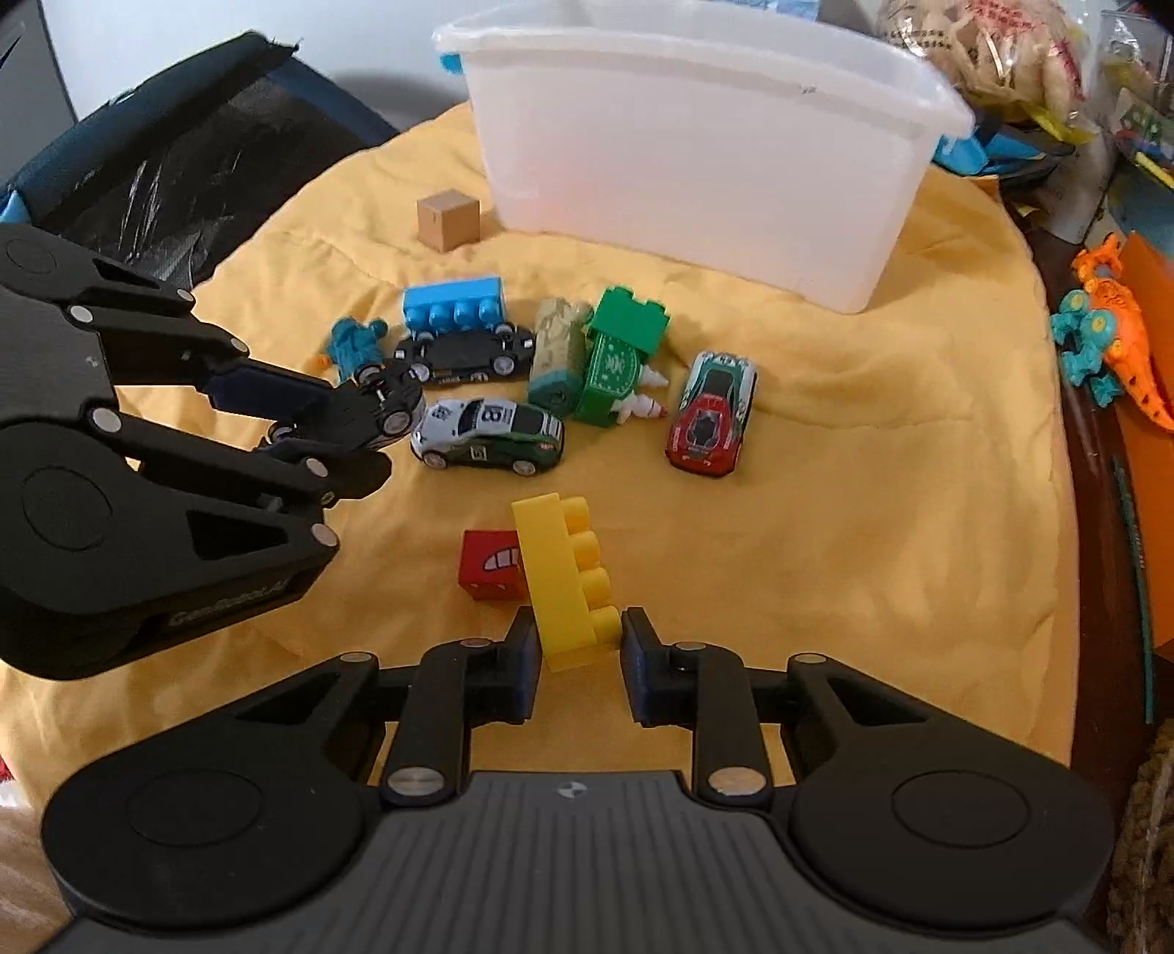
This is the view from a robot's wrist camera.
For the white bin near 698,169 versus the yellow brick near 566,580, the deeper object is the white bin.
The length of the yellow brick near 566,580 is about 4.6 cm.
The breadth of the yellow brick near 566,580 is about 2.0 cm.
